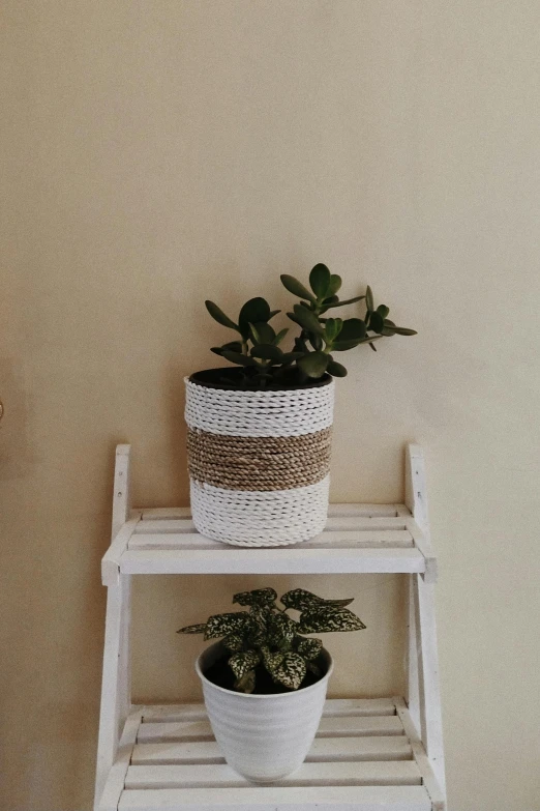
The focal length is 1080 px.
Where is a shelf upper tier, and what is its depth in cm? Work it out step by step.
Location: (317, 554)
Edge pixels: (106, 554), (428, 545)
Span in the image = sqrt((428 - 106)^2 + (554 - 545)^2) = 322 px
Physical span ≈ 34.6 cm
Depth = focal length * physical span / span in the image = 1080 * 34.6 / 322 = 116.0 cm
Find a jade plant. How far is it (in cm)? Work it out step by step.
Location: (310, 336)
Edge pixels: (215, 352), (389, 311)
Span in the image = sqrt((389 - 215)^2 + (352 - 311)^2) = 179 px
Physical span ≈ 19.4 cm
Depth = focal length * physical span / span in the image = 1080 * 19.4 / 179 = 117.1 cm
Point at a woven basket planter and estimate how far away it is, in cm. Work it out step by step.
Location: (260, 461)
Edge pixels: (251, 390), (264, 544)
Span in the image = sqrt((264 - 251)^2 + (544 - 390)^2) = 155 px
Physical span ≈ 16.2 cm
Depth = focal length * physical span / span in the image = 1080 * 16.2 / 155 = 112.9 cm
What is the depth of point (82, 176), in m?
1.216
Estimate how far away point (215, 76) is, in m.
1.203
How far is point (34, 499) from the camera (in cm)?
127.3
